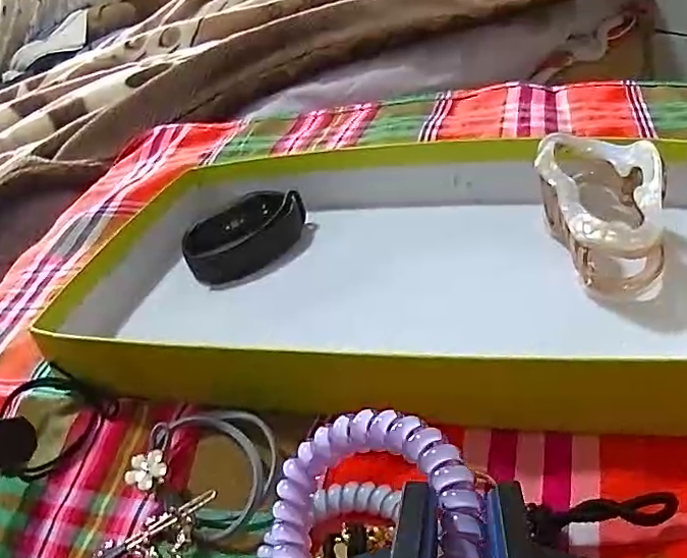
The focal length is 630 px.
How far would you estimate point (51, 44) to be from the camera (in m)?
2.148

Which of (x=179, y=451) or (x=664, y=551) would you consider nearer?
(x=664, y=551)

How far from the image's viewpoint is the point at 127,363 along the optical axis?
228mm

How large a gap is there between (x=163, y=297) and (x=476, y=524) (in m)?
0.225

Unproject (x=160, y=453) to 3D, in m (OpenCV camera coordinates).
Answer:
(-0.065, 0.058, 0.206)

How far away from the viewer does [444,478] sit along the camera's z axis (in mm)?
125

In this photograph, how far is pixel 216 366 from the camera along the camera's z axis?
20.9 centimetres

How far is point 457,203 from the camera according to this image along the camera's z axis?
0.998ft

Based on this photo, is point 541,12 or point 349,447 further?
point 541,12

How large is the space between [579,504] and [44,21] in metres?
2.739

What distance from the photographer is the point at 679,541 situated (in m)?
0.138

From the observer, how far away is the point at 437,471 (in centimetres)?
12.7

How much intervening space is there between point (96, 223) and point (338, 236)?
0.194 m

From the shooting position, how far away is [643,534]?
0.472 feet

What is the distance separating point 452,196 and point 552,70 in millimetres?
595

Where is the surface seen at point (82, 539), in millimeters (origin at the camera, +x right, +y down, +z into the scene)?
(-95, 87, 193)

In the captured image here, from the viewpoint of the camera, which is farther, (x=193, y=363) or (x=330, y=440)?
(x=193, y=363)

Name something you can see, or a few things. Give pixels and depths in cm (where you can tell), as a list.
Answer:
- lilac spiral hair tie [358,477]
- black wristband [246,237]
- yellow-green box [399,365]: 17.9 cm
